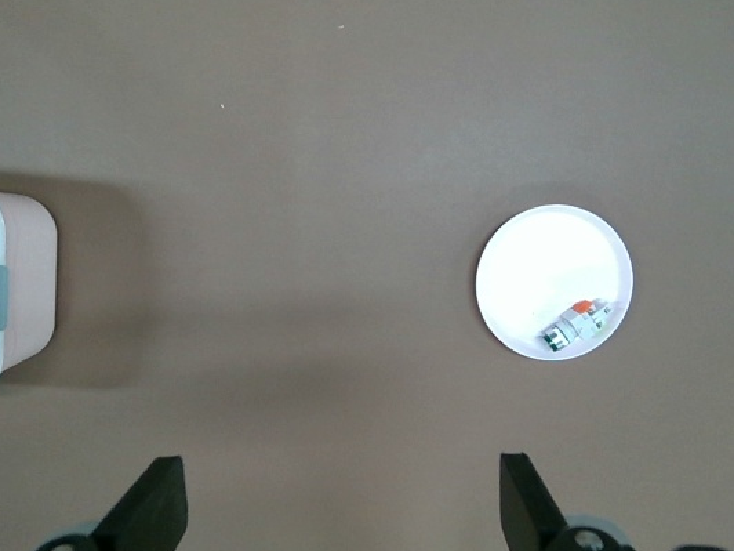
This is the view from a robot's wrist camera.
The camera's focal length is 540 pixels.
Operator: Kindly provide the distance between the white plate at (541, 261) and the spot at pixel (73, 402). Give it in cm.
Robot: approx. 60.6cm
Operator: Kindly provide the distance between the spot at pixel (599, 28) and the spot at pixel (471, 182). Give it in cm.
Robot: approx. 23.1cm
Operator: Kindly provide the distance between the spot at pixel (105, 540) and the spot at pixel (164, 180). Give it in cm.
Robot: approx. 58.9cm
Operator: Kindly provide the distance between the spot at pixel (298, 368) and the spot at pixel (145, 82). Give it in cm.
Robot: approx. 38.9cm
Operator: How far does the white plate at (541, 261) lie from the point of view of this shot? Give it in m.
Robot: approx. 0.630m
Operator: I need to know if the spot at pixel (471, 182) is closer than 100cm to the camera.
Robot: yes
